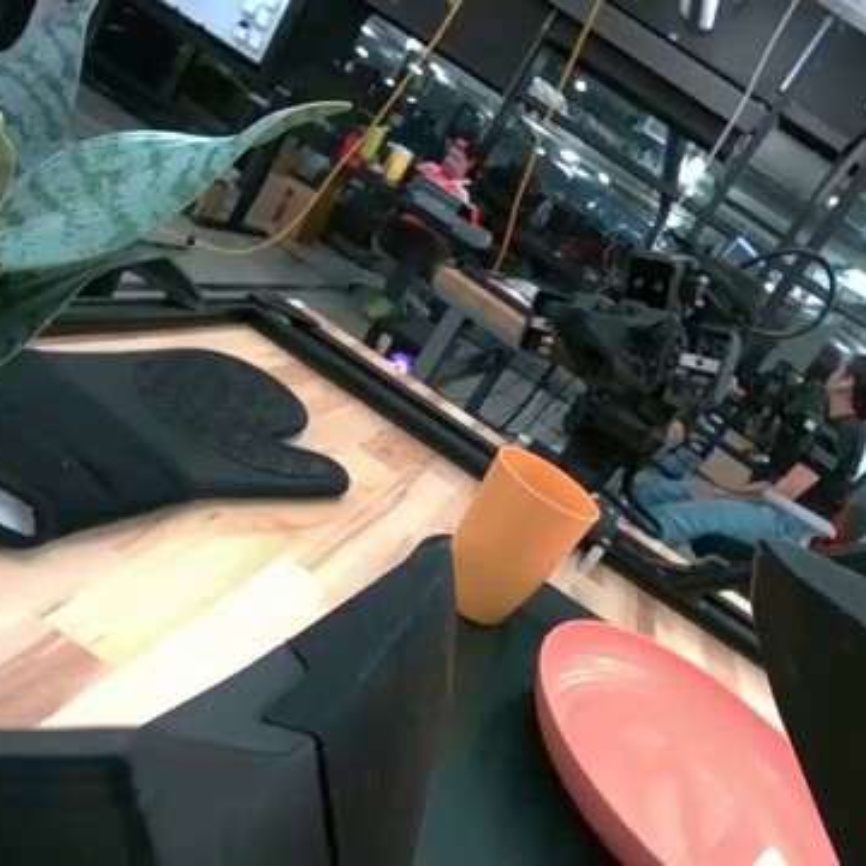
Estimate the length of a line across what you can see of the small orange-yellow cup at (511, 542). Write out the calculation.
Real size ≈ 6.8 cm
Endpoints: (470, 508), (550, 574)
Size in the image = √((550 - 470)² + (574 - 508)²) = 104 px
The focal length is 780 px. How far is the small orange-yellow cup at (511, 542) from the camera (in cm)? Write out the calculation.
Depth = focal length × real size / size in the image = 780 × 6.8 / 104 = 51.0 cm
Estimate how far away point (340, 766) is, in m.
0.062
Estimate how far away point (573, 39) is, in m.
4.308
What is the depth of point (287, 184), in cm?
450.4
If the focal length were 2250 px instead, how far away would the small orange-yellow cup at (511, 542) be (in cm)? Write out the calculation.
Depth = focal length × real size / size in the image = 2250 × 6.8 / 104 = 147.1 cm
